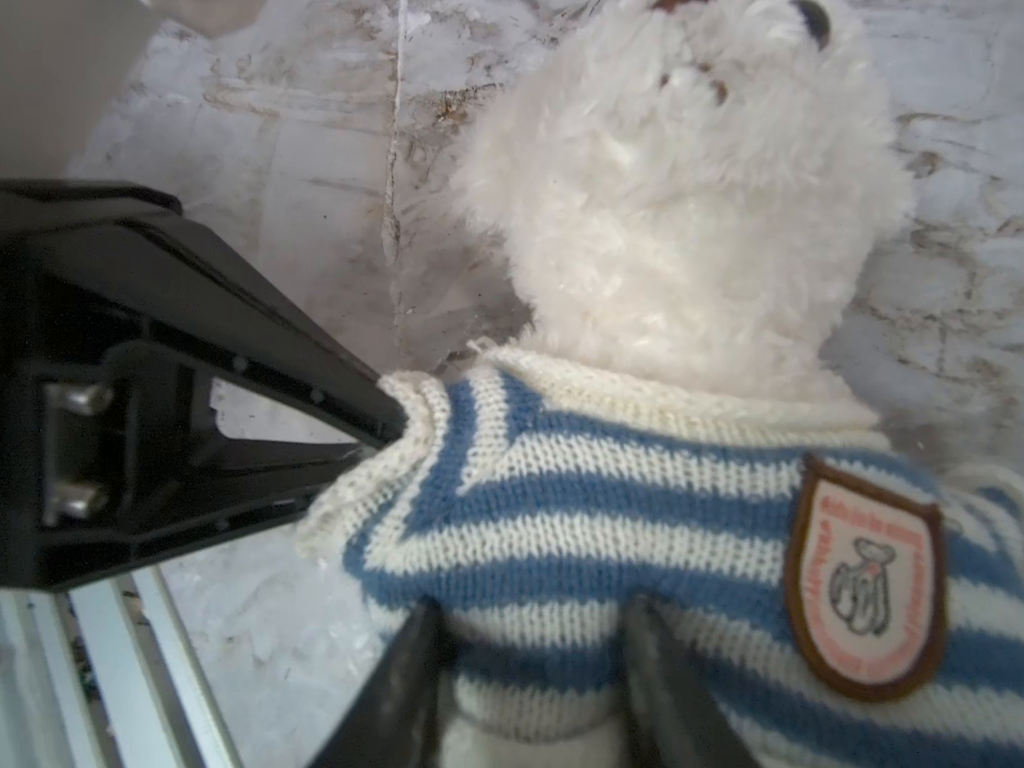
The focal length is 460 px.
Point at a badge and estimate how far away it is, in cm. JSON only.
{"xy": [864, 554], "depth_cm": 8.1}
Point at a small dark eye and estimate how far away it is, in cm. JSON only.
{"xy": [815, 14], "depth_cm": 10.5}
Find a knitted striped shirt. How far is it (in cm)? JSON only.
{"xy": [566, 486], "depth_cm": 8.7}
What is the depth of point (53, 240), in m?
0.076
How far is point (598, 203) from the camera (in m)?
0.105
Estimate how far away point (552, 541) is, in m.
0.082
